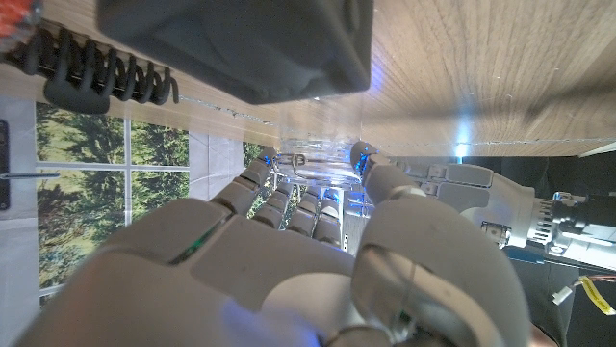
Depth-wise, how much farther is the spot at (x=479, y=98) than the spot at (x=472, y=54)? roughly 6.8 cm
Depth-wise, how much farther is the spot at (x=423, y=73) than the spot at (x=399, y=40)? roughly 3.7 cm
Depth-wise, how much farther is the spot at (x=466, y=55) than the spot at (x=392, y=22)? roughly 2.5 cm
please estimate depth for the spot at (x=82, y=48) roughly 14.3 cm
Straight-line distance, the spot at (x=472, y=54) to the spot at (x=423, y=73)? roughly 3.2 cm
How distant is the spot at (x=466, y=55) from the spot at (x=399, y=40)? roughly 4.7 cm
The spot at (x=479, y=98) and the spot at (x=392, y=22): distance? roughly 14.8 cm
